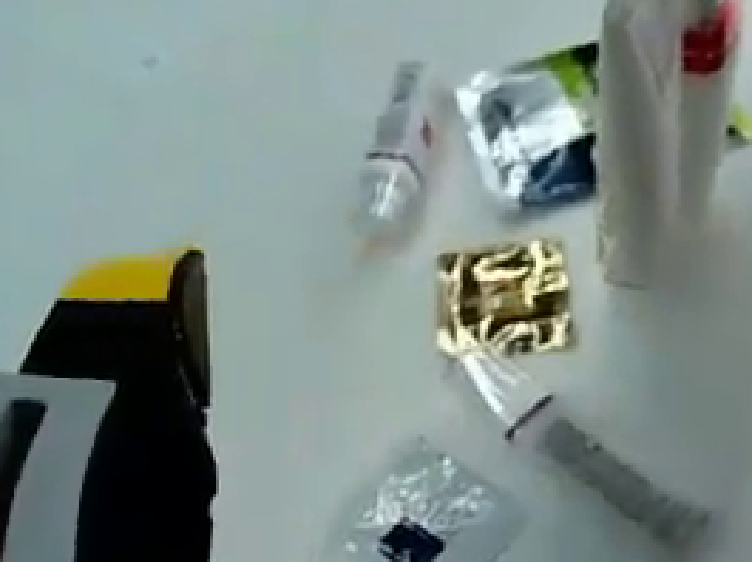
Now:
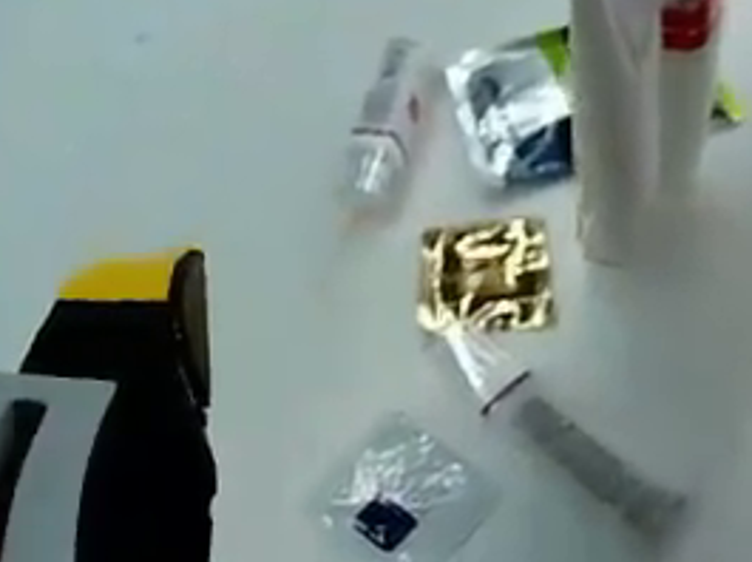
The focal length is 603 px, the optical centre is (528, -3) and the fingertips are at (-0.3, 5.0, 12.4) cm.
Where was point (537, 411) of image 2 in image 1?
[561, 434]
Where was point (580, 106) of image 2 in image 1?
[604, 132]
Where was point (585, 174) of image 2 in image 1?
[609, 199]
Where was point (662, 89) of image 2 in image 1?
[682, 112]
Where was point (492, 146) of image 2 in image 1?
[506, 168]
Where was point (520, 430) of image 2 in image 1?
[545, 453]
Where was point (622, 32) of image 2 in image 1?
[648, 59]
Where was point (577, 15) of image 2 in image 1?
[605, 44]
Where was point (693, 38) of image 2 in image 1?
[710, 60]
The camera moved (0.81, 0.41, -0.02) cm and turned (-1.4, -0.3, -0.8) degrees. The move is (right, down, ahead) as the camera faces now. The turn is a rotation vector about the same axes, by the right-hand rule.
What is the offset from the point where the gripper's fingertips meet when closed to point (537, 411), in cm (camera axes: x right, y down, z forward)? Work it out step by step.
In image 1: (561, 434)
Lens distortion: too large to triangulate
Depth ~ 19.1 cm
Right of the camera ~ 0.3 cm
Down from the camera ~ 15.8 cm
From the fingertips = (right, down, depth) - fingertips = (0.3, 15.8, 19.1) - (-0.3, 5.0, 12.4) = (0.6, 10.8, 6.7) cm
Would the fingertips close on that exact spot? no
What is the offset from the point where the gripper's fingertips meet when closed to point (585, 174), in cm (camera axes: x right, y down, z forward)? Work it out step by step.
In image 1: (609, 199)
Lens distortion: small
Without the rotation = (609, 199) rotated by (1.4, 0.3, 0.8) degrees = (609, 184)
Disparity in x = 609 - 585 = 24 px
Pixels from centre = 609 - 528 = 81 px
Depth = (focal length * move right - pixels from centre * move ahead) / disparity = (603 * 0.81 - 81 * (-0.02)) / 24 = (488.43 - (-1.62)) / 24 = 490.05 / 24 = 20.4 cm
Right of the camera ~ 2.0 cm
Down from the camera ~ 6.2 cm
From the fingertips = (right, down, depth) - fingertips = (2.0, 6.2, 20.4) - (-0.3, 5.0, 12.4) = (2.3, 1.2, 8.0) cm
Would the fingertips close on that exact spot? no
